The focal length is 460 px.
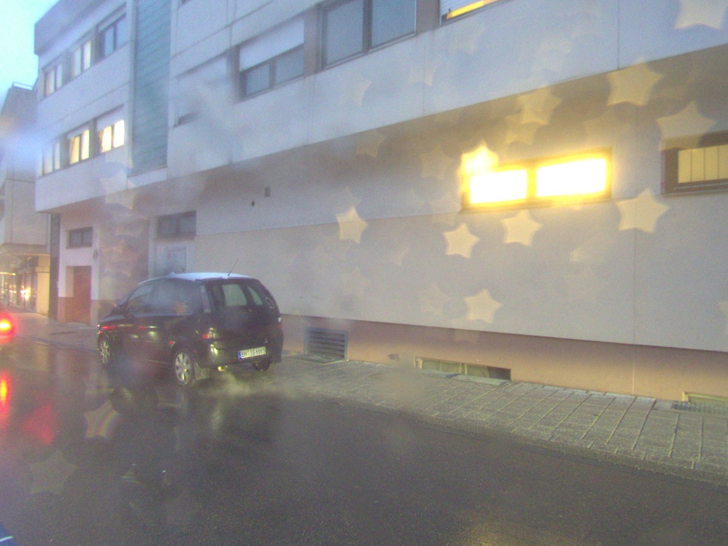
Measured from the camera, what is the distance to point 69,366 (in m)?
17.0

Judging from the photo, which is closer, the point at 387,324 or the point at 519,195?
the point at 519,195

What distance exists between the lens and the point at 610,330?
246 inches

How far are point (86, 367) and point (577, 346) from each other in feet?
52.1

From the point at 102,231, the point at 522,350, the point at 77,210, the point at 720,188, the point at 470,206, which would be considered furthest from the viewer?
the point at 77,210

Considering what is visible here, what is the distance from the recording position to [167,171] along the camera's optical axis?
11.2m

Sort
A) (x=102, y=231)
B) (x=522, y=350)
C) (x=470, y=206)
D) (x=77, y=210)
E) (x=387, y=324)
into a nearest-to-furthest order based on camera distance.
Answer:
(x=522, y=350) < (x=470, y=206) < (x=387, y=324) < (x=102, y=231) < (x=77, y=210)

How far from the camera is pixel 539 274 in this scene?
6.79 m

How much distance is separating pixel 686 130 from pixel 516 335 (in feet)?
10.7

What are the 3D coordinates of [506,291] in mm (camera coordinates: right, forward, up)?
(2126, 7059, -268)

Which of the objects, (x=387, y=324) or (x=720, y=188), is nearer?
(x=720, y=188)

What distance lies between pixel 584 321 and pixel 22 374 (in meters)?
8.66

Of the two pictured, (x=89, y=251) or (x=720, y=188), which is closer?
(x=720, y=188)

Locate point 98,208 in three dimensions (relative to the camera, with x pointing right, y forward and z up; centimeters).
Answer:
(-938, 1548, 223)

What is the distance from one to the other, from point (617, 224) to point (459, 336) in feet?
8.93

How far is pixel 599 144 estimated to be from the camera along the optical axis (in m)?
6.45

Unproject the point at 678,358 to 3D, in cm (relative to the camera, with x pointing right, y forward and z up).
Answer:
(379, 585, -101)

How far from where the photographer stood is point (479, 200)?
24.2 feet

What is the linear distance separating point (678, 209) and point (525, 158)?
2.01 meters

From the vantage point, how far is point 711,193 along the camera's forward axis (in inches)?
224

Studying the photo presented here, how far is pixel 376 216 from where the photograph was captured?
27.8ft

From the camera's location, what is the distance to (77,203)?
14.9m

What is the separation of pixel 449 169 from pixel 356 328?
10.7 ft
